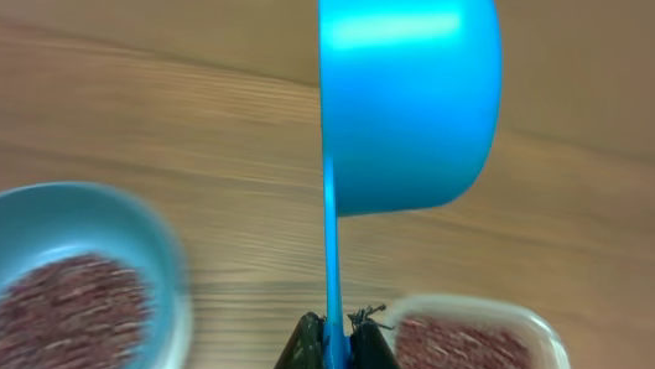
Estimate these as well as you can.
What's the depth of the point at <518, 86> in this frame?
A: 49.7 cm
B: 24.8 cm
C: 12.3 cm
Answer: A
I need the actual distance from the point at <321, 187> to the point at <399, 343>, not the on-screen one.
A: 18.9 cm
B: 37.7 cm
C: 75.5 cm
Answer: A
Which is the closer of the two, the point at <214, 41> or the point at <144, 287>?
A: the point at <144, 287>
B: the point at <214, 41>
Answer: A
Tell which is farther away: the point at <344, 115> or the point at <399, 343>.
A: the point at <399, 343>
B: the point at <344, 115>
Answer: A
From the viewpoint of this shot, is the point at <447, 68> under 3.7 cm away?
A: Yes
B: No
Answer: B
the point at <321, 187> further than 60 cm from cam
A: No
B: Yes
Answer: A
